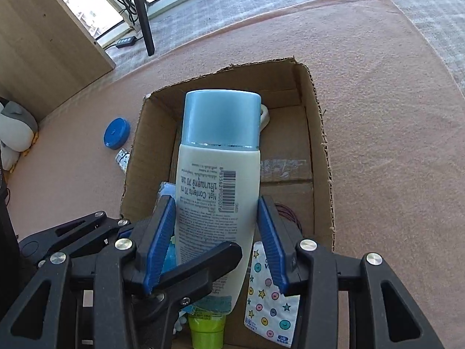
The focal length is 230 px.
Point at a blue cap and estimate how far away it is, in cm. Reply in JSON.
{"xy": [218, 118], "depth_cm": 11.3}
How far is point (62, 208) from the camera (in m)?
0.345
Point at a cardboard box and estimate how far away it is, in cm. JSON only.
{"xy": [292, 145], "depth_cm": 20.9}
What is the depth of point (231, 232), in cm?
11.0
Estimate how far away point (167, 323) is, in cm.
6.8
